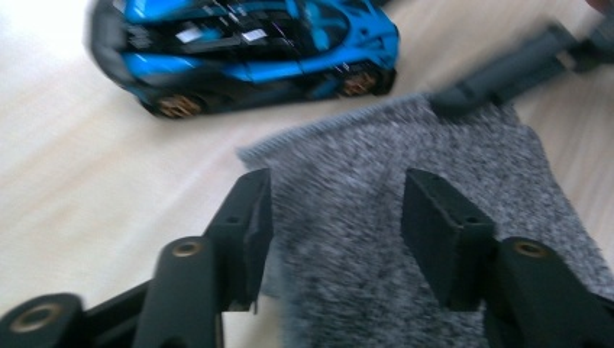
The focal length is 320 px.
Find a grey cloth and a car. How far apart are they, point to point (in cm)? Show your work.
Grey cloth: pixel (351, 286), depth ≈ 12.7 cm
Car: pixel (206, 55), depth ≈ 14.5 cm
Gap across the image ≈ 11.9 cm
Depth gap = 14.5 - 12.7 = 1.8 cm
Total distance = √(gap across the image² + depth gap²) = √(11.9² + 1.8²) = 12.0 cm
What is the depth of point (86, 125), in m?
0.155
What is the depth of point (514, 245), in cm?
6.6
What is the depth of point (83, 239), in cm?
13.5
